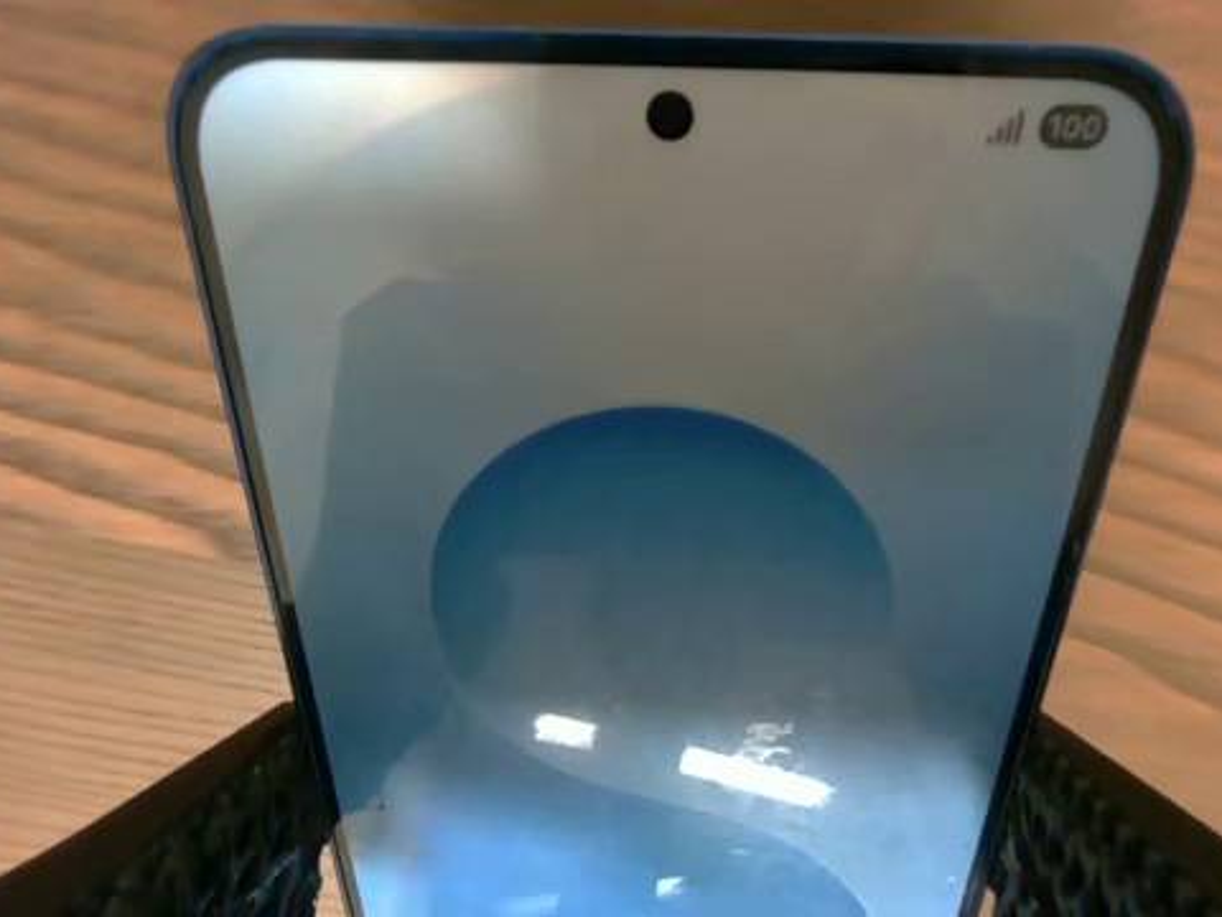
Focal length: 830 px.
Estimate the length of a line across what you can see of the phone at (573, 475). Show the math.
Actual size ≈ 7.6 cm
Edges: (243, 469), (1101, 487)
Size in the image = √((1101 − 243)² + (487 − 469)²) = 858 px
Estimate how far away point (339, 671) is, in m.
0.083
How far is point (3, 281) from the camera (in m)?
0.147
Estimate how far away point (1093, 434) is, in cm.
6.9
